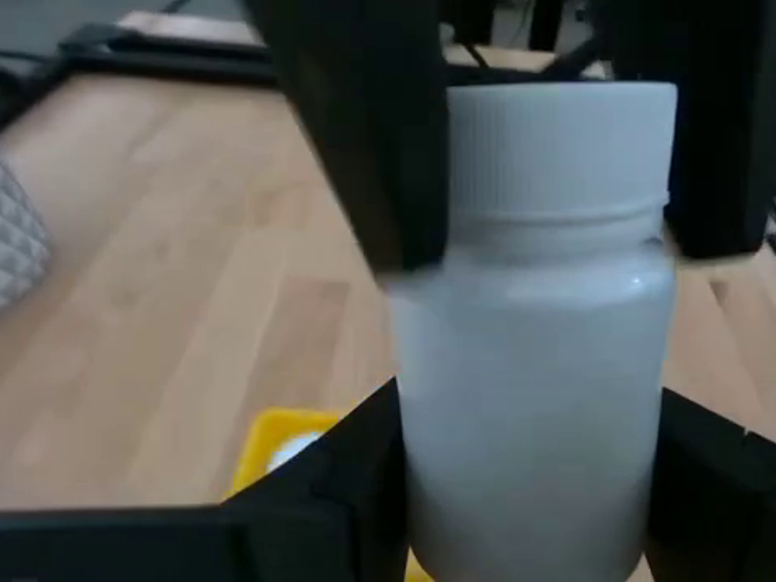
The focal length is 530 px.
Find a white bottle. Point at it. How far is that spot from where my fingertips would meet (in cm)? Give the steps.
Where the fingertips would meet: at (508, 386), depth ≈ 11.0 cm
White bottle: at (532, 323), depth ≈ 6.0 cm
Forward = object depth − fingertip depth = 6.0 − 11.0 = -5.0 cm
Right of the fingertips ≈ -0.2 cm
Down from the fingertips ≈ -1.6 cm
Total distance = √(forward² + right² + down²) = √((-5.0)² + (-0.2)² + (-1.6)²) = 5.3 cm
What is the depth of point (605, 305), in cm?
6.0
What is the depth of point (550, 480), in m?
0.067
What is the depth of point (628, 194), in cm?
6.0
